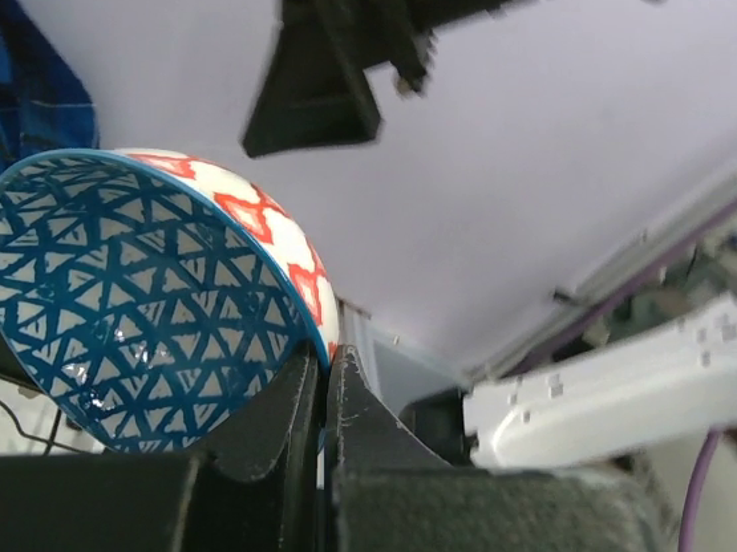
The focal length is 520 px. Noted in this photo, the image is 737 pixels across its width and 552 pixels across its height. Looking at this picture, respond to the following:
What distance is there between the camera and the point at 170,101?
49.1 centimetres

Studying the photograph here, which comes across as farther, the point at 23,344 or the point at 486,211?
the point at 486,211

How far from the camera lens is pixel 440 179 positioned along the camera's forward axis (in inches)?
22.36

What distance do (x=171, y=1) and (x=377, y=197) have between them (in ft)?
0.89

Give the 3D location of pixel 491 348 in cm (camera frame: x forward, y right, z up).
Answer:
(74.1, 17.5, -10.3)

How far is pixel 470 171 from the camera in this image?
564mm

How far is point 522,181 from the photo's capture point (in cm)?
57.6

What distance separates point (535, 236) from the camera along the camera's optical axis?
2.049 ft

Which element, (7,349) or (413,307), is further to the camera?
(413,307)

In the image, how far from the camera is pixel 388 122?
20.56 inches

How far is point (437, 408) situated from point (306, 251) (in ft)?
0.91

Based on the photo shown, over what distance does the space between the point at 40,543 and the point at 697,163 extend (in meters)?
0.68

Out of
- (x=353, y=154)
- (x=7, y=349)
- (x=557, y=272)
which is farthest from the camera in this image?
(x=557, y=272)

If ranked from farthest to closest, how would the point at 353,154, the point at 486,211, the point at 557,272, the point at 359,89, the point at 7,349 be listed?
the point at 557,272 > the point at 486,211 > the point at 353,154 > the point at 7,349 > the point at 359,89

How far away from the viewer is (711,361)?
0.30 meters

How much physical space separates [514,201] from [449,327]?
0.20 meters

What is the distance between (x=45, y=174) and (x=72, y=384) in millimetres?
77

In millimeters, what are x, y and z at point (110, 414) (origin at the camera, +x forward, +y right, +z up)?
(178, -90, -48)

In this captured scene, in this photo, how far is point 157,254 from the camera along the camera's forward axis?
173 millimetres

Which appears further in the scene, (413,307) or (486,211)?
(413,307)

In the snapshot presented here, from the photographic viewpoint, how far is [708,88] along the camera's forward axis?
525 mm

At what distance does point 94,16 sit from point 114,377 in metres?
0.40

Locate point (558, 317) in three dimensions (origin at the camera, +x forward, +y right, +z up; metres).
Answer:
(0.681, 0.248, -0.055)
